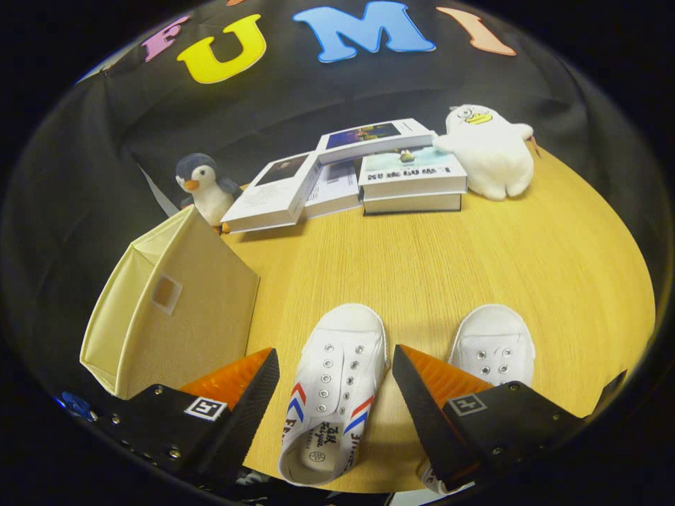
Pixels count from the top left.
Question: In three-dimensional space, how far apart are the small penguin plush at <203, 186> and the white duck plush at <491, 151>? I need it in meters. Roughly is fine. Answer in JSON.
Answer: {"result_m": 0.57}

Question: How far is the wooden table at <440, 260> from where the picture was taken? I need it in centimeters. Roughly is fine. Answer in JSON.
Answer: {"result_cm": 28}

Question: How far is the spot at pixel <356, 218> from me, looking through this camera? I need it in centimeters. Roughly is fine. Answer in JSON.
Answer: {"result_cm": 40}

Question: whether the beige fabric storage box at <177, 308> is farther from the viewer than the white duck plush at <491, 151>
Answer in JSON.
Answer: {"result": false}

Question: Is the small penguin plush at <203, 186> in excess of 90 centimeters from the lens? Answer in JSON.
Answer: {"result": false}

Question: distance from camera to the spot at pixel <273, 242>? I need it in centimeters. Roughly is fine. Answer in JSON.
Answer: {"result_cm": 43}

